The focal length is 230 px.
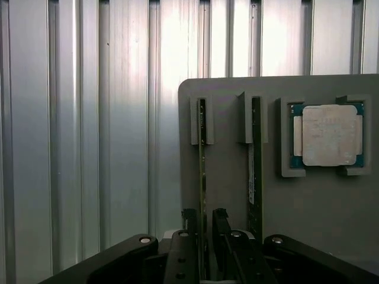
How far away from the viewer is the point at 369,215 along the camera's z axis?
0.579 feet

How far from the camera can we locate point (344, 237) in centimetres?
17.8

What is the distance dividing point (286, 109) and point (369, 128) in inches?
2.36

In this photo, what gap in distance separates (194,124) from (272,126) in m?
0.061

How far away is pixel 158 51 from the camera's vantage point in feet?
0.604

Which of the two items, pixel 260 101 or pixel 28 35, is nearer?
pixel 260 101

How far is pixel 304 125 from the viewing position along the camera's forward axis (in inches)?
6.39

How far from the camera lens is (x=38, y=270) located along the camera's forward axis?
19.0 cm

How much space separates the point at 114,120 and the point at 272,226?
0.149m

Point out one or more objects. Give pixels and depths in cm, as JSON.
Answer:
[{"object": "processor chip", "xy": [328, 135], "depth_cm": 16.2}, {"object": "grey holder", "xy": [225, 177], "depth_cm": 17.7}, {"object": "ram", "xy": [202, 153], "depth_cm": 16.3}]

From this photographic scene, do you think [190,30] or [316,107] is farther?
[190,30]

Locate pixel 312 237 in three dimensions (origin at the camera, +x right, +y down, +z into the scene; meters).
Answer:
(0.095, 0.071, 0.178)

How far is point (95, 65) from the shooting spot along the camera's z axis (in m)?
0.184

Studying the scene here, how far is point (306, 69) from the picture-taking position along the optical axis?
18.2 cm

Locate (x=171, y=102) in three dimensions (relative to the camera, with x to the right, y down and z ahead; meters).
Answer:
(-0.014, -0.033, 0.183)

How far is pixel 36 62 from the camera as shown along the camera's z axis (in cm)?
18.4

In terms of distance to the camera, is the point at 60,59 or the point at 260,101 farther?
the point at 60,59

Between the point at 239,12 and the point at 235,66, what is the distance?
0.140 ft
